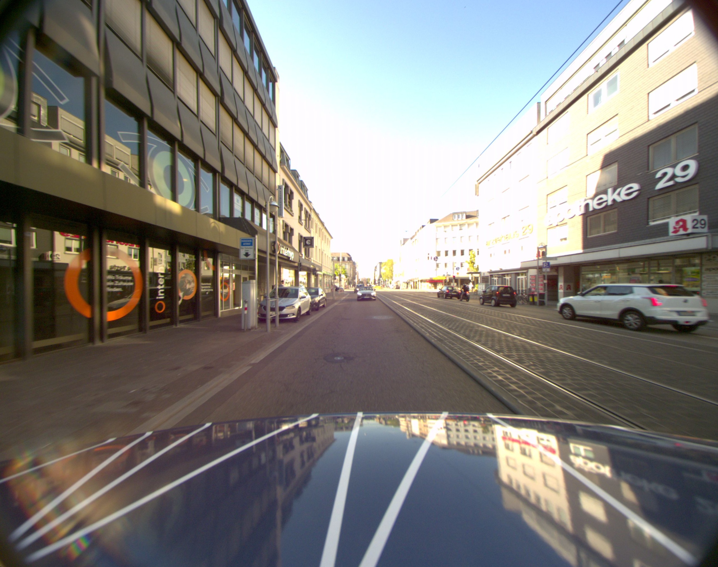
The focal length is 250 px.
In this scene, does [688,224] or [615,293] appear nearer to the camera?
[615,293]

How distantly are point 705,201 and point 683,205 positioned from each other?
0.86 m

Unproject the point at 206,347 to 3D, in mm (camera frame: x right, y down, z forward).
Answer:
(-4080, 1631, 6699)

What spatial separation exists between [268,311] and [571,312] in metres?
12.2

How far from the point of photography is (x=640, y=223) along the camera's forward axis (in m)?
15.0

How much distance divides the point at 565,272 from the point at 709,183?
960cm

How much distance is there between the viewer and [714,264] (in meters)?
11.9

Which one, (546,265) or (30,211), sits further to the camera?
(546,265)

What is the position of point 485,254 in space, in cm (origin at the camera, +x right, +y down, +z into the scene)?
(1698, -438, 3416)

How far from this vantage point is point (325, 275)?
43.3m

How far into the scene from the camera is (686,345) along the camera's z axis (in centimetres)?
684

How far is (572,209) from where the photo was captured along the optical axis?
64.3 ft

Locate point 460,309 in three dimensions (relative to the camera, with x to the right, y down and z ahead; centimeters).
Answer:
(623, 144, 1566)

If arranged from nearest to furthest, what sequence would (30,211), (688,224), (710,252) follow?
(30,211), (710,252), (688,224)

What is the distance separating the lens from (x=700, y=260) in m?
12.3

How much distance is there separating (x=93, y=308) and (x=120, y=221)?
8.38 feet

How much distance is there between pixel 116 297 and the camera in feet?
24.7

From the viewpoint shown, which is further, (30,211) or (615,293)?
(615,293)

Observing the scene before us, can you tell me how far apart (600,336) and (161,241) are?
15.3 meters

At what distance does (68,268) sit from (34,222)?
1221 millimetres

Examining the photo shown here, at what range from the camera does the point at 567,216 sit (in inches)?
794

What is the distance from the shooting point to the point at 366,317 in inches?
518

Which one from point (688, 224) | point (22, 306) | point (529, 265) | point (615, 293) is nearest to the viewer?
point (22, 306)
